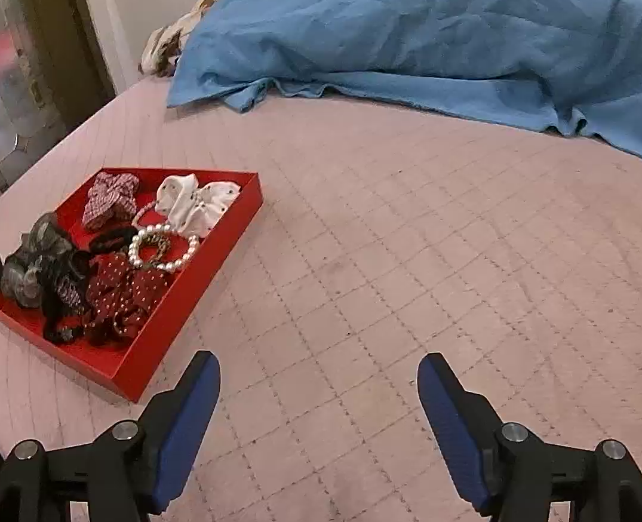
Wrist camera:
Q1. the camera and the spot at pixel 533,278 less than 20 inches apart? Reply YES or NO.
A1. YES.

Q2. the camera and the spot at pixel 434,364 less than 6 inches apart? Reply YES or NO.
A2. YES.

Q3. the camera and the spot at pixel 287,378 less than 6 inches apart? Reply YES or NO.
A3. NO.

